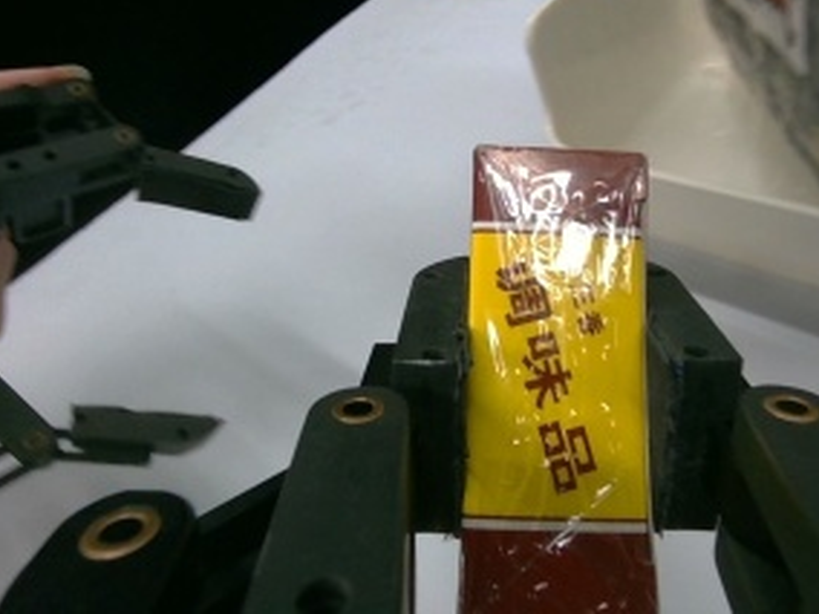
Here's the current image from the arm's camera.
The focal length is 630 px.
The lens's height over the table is 20.0 cm.
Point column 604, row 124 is 2.5 cm above the table.
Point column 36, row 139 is 13.6 cm above the table.
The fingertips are 11.6 cm off the table.
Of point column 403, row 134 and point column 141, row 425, point column 403, row 134 is lower.
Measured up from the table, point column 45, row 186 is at 12.8 cm.
